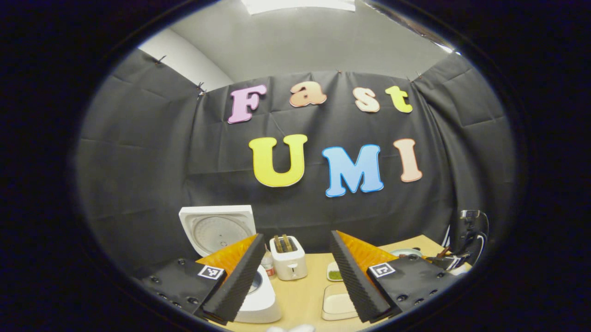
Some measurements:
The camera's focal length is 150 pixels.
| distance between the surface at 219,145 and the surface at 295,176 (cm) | 58 |
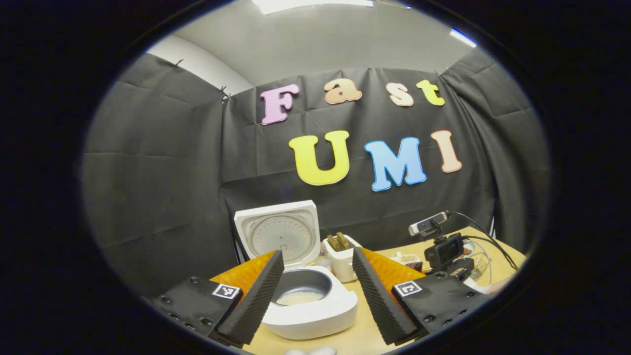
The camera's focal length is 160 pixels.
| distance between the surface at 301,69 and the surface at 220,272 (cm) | 292 |
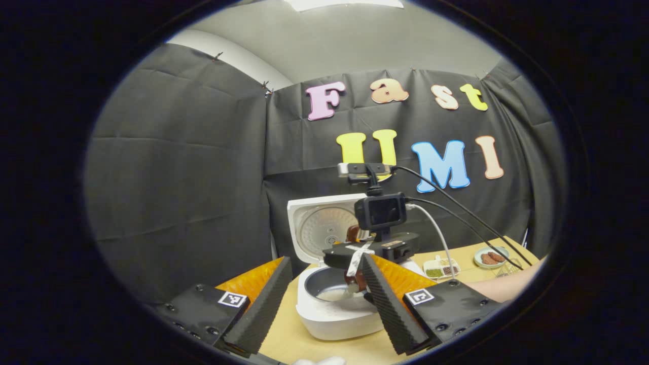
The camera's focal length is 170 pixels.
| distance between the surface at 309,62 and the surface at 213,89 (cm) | 188 |
